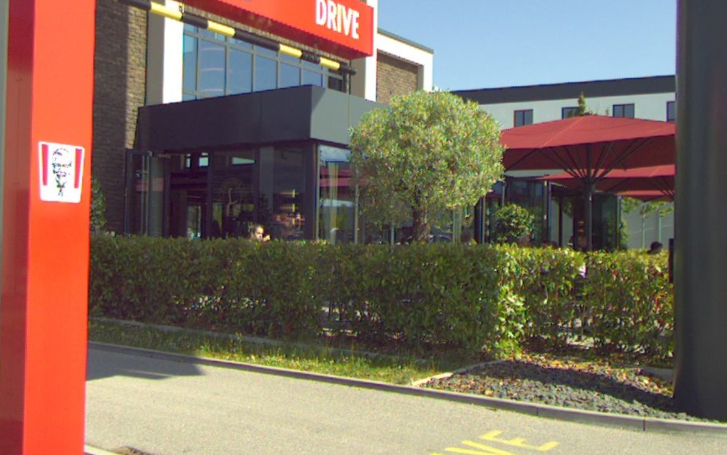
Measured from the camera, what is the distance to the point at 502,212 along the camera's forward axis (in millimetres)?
20110

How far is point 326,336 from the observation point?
379 inches

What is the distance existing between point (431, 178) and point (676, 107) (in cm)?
351

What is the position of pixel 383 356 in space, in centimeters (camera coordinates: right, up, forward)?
(19, -130, 876)

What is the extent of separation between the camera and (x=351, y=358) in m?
8.54

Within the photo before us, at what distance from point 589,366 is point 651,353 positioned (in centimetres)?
87

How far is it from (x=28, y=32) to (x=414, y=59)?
22140 mm

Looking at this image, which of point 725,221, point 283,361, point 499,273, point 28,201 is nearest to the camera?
point 28,201

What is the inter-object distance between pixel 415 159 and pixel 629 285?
2.87 meters

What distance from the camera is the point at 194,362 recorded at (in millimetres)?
8618

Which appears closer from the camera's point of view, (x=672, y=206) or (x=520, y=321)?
(x=672, y=206)

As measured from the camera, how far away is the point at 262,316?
1050cm

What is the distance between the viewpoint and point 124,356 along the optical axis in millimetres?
8720

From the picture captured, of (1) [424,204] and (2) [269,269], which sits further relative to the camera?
(1) [424,204]

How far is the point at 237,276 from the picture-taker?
412 inches

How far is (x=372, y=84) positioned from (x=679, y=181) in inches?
650

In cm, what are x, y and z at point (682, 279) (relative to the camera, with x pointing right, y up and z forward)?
(275, -44, 762)

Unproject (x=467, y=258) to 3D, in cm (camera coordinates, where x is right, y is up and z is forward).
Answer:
(107, -31, 899)

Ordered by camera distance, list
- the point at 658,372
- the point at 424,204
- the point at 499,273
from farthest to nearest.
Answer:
the point at 424,204
the point at 499,273
the point at 658,372

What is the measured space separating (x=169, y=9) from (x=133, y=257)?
7473 mm

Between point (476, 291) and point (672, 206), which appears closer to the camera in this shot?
point (672, 206)

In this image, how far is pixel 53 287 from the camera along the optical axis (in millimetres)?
4299

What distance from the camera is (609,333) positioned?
9.80m
